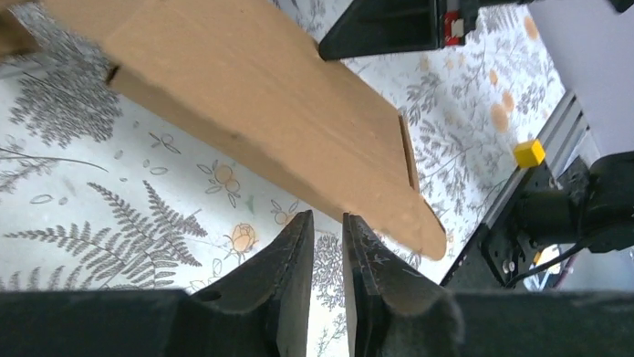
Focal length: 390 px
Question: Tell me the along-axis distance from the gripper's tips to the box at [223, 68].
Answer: 2.9 inches

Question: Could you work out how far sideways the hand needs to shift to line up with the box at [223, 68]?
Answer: Left 2.0 inches

